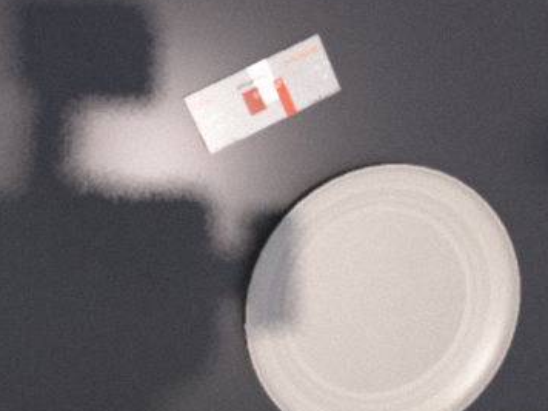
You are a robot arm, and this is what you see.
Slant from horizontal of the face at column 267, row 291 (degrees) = 21°
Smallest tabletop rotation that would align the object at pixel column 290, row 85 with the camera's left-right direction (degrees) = 25°
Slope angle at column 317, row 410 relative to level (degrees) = 23°
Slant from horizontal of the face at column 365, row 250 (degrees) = 0°
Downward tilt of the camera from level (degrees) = 75°
